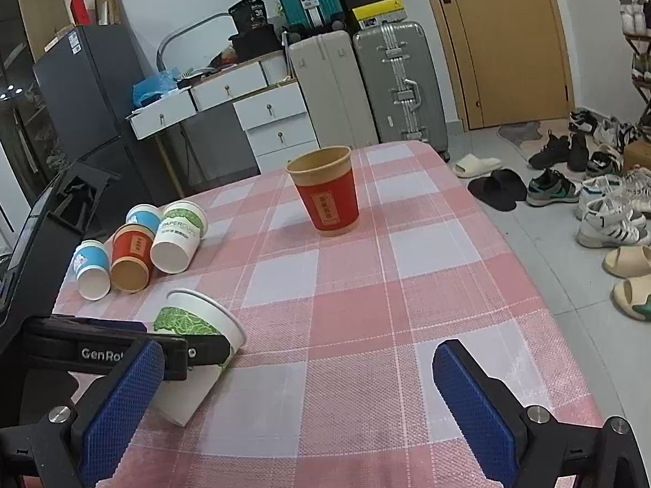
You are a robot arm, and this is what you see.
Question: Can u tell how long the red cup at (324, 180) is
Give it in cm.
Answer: 10.2 centimetres.

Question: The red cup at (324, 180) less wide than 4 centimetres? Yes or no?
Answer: No.

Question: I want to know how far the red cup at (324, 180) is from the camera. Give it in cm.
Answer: 33.7 centimetres.

